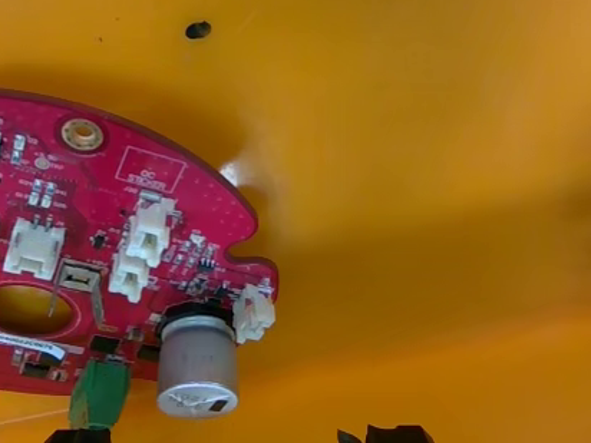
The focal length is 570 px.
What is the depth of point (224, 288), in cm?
11.0
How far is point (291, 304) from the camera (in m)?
0.131
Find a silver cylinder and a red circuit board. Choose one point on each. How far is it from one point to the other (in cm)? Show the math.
Silver cylinder: pixel (198, 363), depth ≈ 10.6 cm
Red circuit board: pixel (35, 169), depth ≈ 8.7 cm
Gap in the image plane ≈ 4.3 cm
Depth gap = 10.6 - 8.7 = 1.9 cm
Distance = √(gap in the image plane² + depth gap²) = √(4.3² + 1.9²) = 4.7 cm
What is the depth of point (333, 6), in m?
0.092
